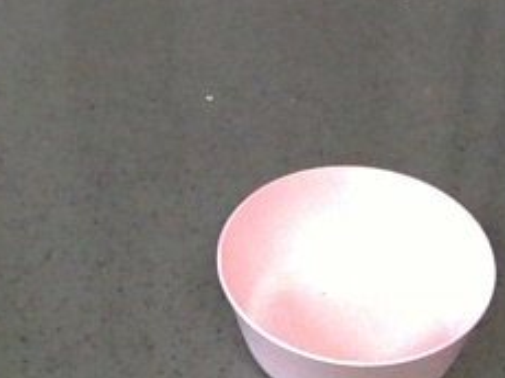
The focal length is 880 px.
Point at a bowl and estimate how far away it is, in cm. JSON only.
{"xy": [356, 275], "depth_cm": 44.2}
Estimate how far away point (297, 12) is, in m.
0.704
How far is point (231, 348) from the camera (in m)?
0.403
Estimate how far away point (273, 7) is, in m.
0.713
